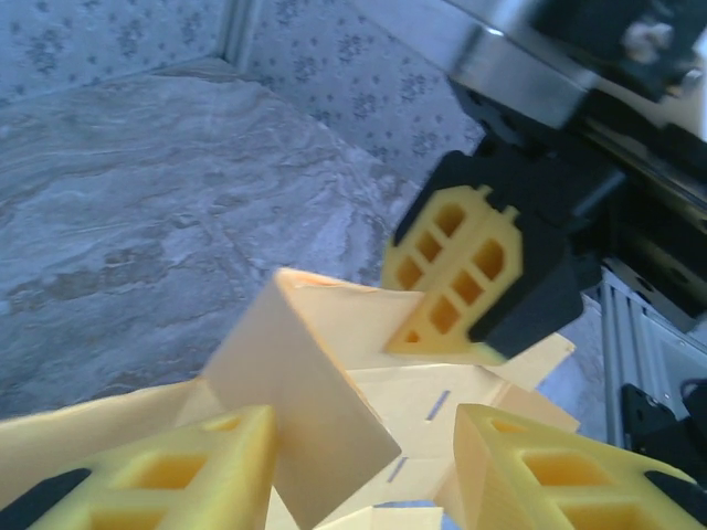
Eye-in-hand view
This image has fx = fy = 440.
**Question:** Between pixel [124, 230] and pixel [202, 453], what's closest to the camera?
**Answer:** Pixel [202, 453].

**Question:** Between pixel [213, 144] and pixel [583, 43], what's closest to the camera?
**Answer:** Pixel [583, 43].

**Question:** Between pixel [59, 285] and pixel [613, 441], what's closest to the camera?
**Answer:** Pixel [59, 285].

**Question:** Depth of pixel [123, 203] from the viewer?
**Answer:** 0.408 m.

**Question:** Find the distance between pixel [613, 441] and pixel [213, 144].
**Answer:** 0.567 m.

